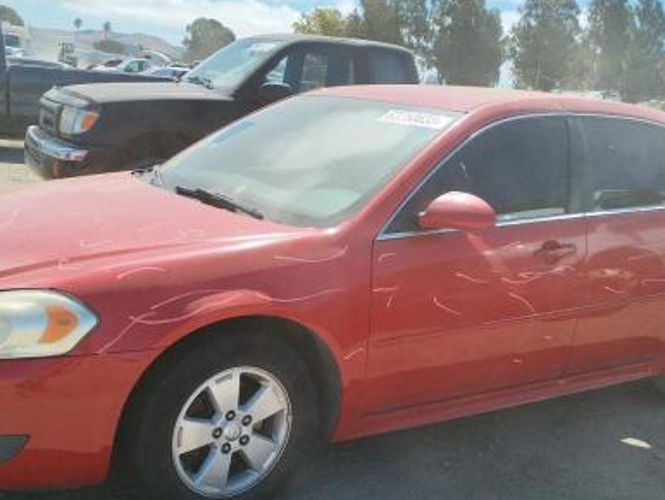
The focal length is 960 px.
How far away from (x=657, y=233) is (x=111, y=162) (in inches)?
173

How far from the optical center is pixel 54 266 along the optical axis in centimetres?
303

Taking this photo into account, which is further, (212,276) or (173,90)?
(173,90)

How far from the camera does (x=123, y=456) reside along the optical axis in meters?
3.08

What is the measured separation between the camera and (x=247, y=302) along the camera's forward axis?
3130 mm

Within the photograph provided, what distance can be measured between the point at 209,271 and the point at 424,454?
150 centimetres

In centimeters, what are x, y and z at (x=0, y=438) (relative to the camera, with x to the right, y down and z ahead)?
(-100, 57, 283)

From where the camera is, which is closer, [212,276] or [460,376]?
[212,276]

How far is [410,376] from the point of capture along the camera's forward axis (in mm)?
3646

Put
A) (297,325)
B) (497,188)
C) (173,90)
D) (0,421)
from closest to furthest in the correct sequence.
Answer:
(0,421) → (297,325) → (497,188) → (173,90)

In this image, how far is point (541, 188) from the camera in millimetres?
4088

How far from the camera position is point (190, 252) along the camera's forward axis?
3.17 meters

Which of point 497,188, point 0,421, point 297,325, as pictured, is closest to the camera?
point 0,421

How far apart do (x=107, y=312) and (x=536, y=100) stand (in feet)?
7.31

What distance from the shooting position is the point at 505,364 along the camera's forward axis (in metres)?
3.96

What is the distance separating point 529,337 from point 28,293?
81.6 inches

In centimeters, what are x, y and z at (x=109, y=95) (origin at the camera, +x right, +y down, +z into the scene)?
(-178, -123, 764)

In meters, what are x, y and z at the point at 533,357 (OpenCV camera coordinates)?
(0.84, 0.45, 4.05)

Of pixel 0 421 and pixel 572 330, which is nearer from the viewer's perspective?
pixel 0 421

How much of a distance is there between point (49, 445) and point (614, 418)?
2.98 m

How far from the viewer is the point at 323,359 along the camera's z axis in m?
3.42

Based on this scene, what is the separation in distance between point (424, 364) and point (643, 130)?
1780 mm

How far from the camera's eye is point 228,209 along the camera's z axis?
3.69 meters
